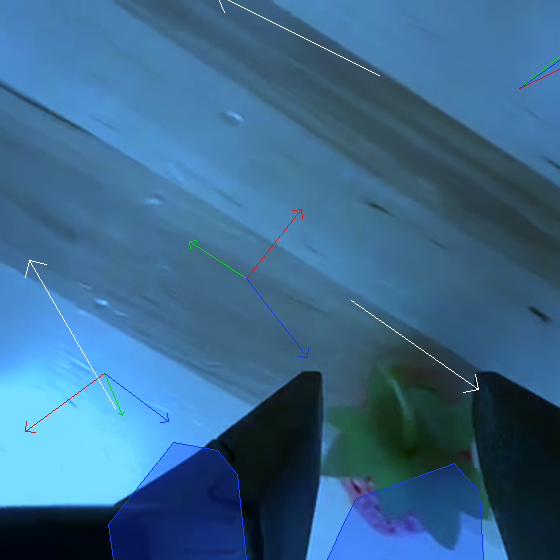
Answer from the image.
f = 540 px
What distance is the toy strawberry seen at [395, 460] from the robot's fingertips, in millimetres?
around 23 mm
